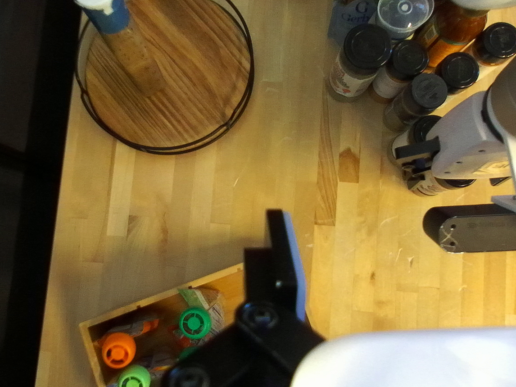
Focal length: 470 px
[request] What would you say the width of the black-lidded jar at x=422, y=97 is?
[reply] 3.9 cm
[request] Is the round tray nearer the camera than the black-lidded jar at x=422, y=97, or is it the reverse?
[reply] the black-lidded jar
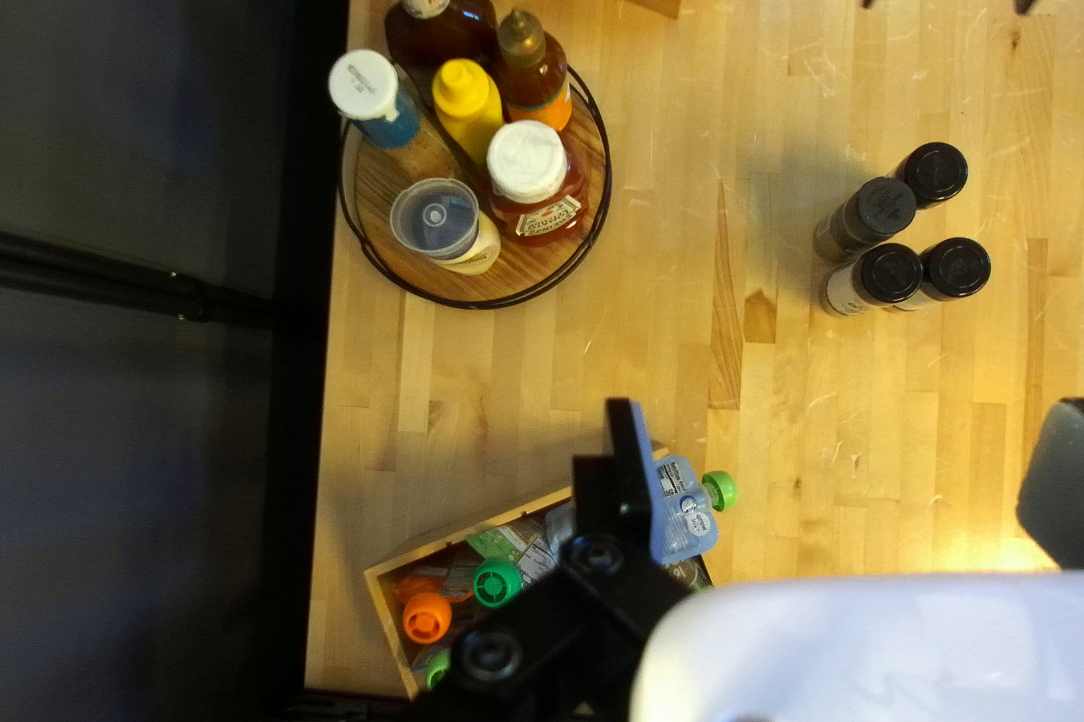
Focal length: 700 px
[request] What would you say the width of the spice jar at x=876, y=279 is?
[reply] 4.1 cm
